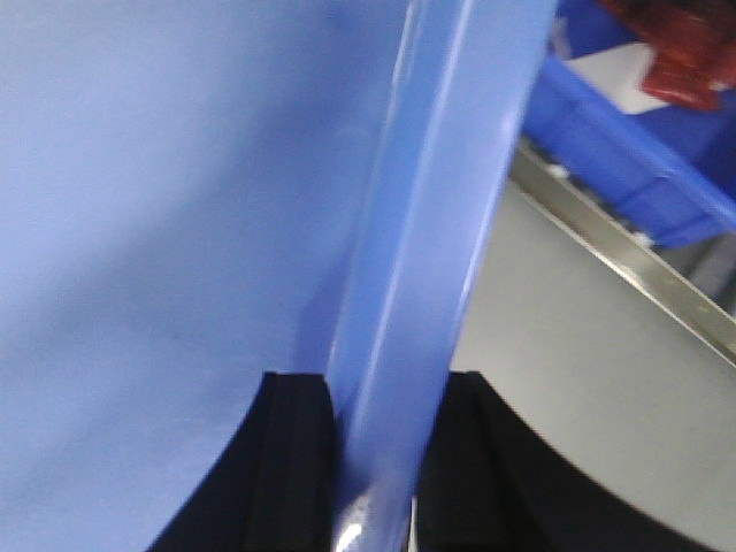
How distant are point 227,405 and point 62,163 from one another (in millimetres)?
99

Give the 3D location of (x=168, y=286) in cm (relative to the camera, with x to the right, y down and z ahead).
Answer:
(-6.7, 1.0, 19.1)

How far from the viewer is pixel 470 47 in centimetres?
9.1

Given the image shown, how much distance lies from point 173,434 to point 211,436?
1.2 cm

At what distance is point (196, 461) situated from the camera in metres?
0.184

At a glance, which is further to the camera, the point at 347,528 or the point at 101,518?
the point at 101,518

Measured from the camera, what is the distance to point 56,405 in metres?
0.183

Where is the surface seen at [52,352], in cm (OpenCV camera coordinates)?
(-10.2, 3.1, 18.5)

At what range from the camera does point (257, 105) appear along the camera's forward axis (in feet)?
0.618

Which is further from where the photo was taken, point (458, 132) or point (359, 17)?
point (359, 17)

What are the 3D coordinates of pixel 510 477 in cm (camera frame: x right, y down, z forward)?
(1.9, 2.9, 7.5)

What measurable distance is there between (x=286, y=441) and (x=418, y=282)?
0.033 meters

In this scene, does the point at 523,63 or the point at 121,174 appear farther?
the point at 121,174

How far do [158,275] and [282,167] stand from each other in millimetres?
56

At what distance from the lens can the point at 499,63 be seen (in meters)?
0.093

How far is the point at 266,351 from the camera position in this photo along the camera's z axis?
0.188m

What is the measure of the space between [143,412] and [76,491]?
0.103 feet

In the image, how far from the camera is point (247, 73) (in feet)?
0.618

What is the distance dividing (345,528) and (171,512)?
11.2cm

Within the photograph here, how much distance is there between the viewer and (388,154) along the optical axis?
0.164 meters

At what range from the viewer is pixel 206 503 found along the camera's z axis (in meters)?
0.074
